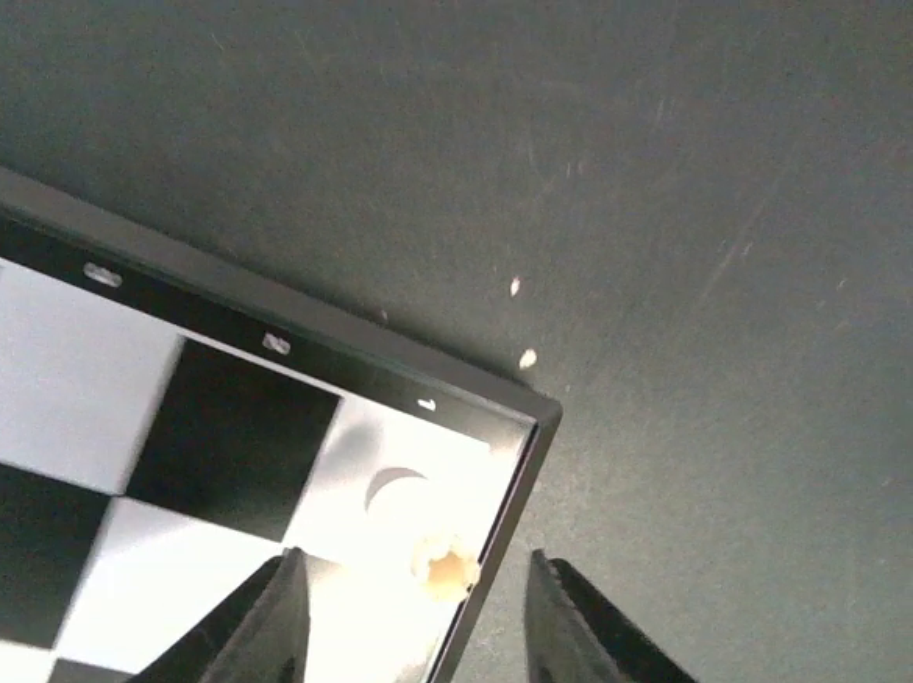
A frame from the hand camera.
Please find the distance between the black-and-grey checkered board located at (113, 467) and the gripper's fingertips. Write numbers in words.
Two inches.
